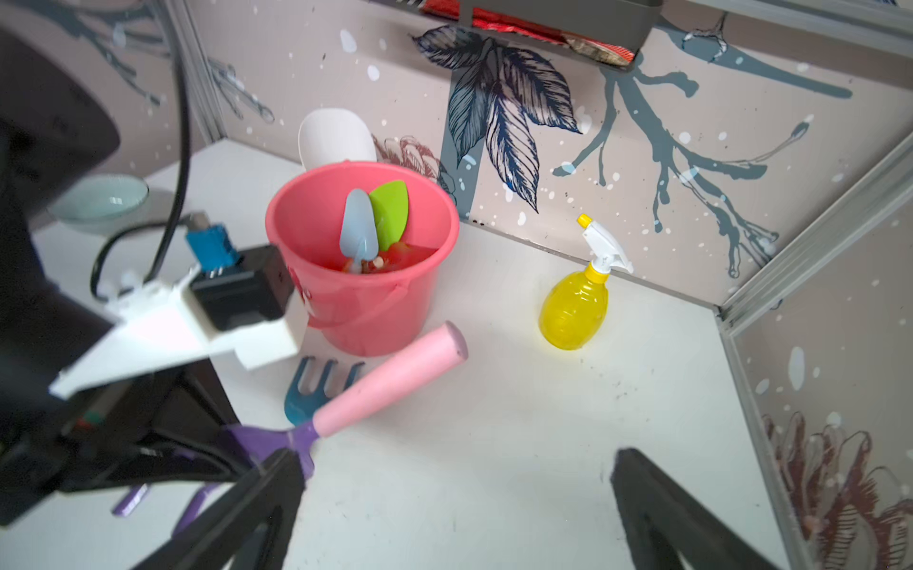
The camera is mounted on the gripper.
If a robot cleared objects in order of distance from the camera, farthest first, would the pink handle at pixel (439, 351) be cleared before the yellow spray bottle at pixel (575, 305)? No
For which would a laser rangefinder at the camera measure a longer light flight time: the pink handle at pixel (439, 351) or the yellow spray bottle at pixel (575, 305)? The yellow spray bottle
